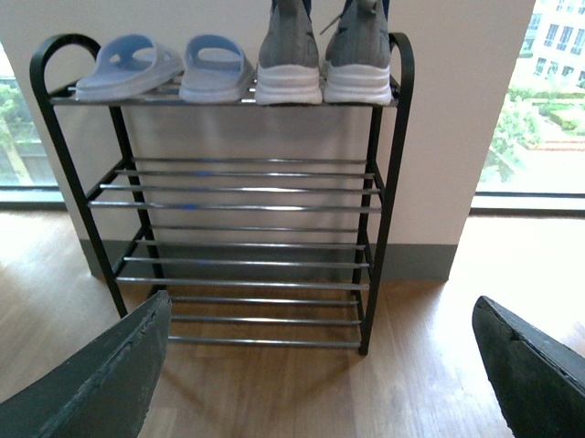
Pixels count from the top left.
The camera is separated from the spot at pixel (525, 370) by 3.1in.
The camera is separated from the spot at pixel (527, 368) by 3.1in.
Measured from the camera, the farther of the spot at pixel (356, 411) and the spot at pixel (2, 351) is the spot at pixel (2, 351).
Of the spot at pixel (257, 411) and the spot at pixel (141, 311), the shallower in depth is the spot at pixel (141, 311).
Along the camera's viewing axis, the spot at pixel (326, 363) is 30.2in out.
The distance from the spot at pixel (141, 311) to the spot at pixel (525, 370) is 3.5in.
